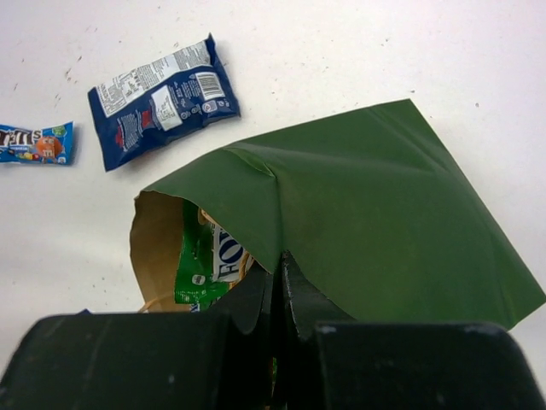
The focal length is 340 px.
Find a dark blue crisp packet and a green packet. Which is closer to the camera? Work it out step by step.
Dark blue crisp packet: at (167, 98), depth ~ 42.3 cm
Green packet: at (211, 255), depth ~ 17.0 cm
Compare the depths: 17.0 < 42.3
Closer: green packet
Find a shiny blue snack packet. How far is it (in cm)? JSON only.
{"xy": [48, 145], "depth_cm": 46.9}
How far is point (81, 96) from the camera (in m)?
0.51
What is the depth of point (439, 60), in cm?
41.9
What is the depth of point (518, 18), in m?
0.41
